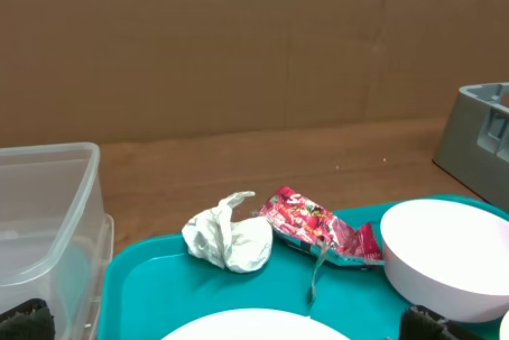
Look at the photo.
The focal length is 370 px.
If the gripper moves 0.3 meters straight forward, do its fingertips overshoot the position level with the white tissue? Yes or no?
yes
Left or right in the image: which way should the teal tray @ (167, 288) be moved to line up with the gripper?
right
Camera directions only: what left/right, up/down and forward/back move takes the teal tray @ (167, 288) to the white tissue @ (232, 245)? Measure in metres.
0.058 right, 0.040 up and 0.002 back
